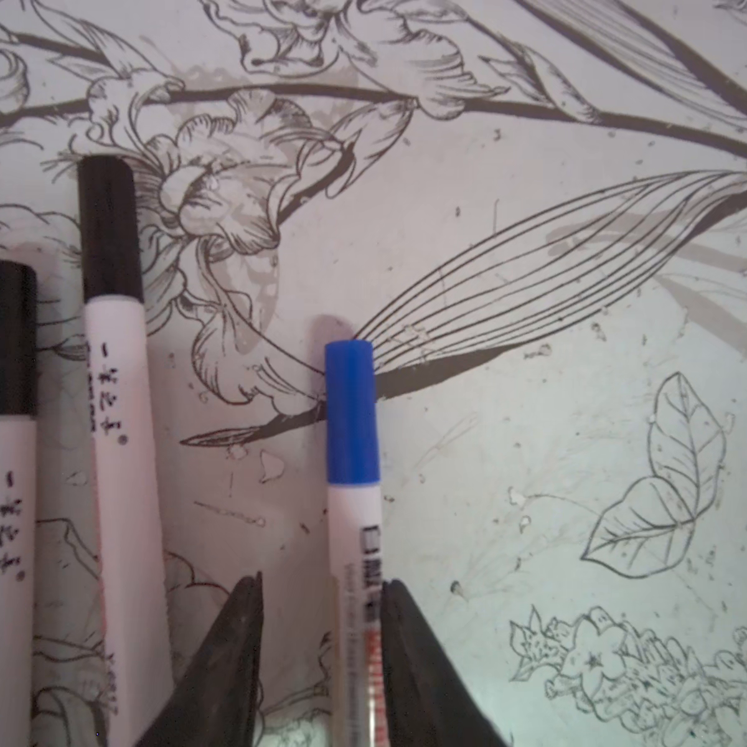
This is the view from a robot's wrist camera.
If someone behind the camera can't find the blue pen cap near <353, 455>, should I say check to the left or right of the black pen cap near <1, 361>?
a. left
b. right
b
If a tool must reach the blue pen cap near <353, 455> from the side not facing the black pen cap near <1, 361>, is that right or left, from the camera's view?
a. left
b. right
b
